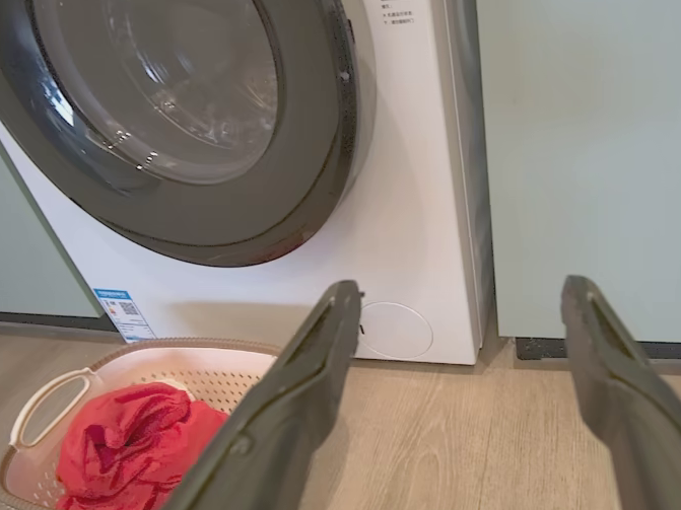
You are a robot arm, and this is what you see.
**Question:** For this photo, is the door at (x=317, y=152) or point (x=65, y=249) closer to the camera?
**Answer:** the door at (x=317, y=152)

